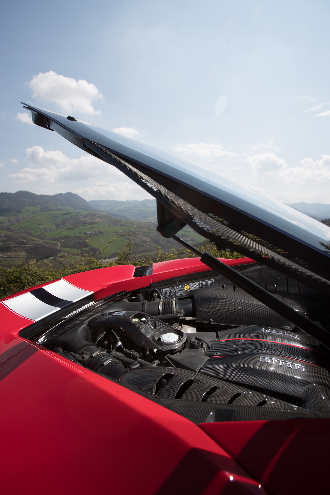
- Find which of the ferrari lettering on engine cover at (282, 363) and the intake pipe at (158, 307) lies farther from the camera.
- The intake pipe.
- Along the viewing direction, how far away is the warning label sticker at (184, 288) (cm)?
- 120.6 centimetres.
